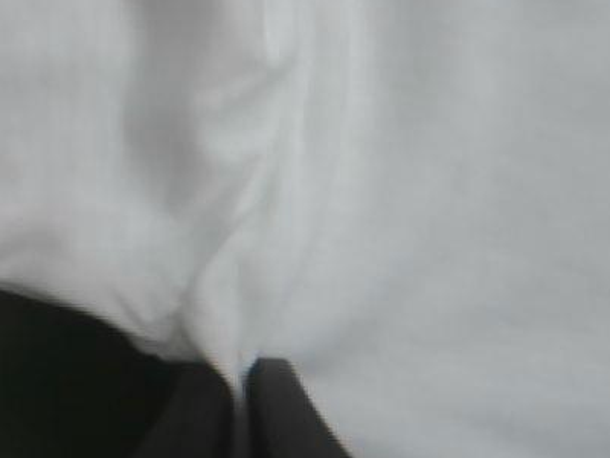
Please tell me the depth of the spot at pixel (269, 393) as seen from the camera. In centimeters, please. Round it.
10
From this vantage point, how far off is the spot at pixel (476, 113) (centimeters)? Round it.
17
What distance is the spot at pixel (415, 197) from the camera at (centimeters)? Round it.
17
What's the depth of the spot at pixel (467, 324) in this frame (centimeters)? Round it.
17
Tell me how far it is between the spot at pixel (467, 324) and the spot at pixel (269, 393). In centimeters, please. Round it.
7
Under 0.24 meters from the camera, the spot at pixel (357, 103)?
Yes
